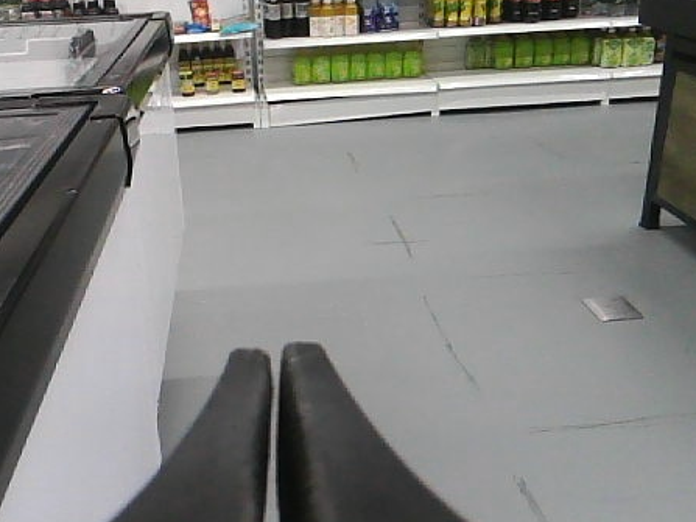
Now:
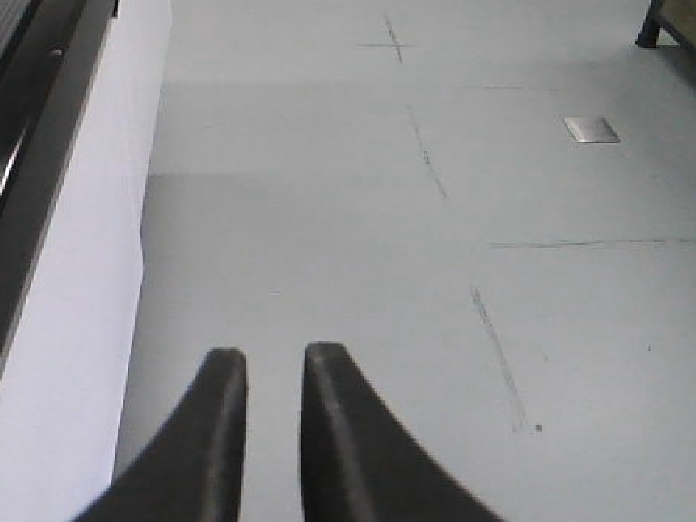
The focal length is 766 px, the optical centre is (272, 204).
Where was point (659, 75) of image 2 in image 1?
[669, 253]
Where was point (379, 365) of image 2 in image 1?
out of view
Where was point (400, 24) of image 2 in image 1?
[406, 223]
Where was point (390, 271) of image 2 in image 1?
[424, 463]
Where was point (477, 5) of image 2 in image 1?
[477, 202]
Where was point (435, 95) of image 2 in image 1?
[448, 285]
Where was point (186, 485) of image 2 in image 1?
on the gripper
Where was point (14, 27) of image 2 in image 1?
[34, 176]
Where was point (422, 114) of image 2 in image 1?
[438, 303]
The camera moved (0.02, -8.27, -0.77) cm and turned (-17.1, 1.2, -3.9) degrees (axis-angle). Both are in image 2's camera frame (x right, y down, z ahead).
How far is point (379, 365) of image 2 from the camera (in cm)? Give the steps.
Match in image 1: out of view, so can't triangulate
Depth by eye ≈ 140.1 cm
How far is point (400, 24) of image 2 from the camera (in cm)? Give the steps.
Match in image 1: (406, 223)
Lens distortion: small
Corrected for the turn = (406, 223) rotated by (17.1, -1.2, 3.9) degrees = (400, -1)
Disparity in y = -1 - 24 = -25 px
Pixels from centre = -1 - 204 = -205 px
Depth = (focal length * move down - pixels from centre * move ahead) / disparity = (766 * (-8.27) - (-205) * (-0.77)) / (-25) = (-6334.82 - 157.85) / (-25) = -6492.67 / (-25) = 259.7 cm
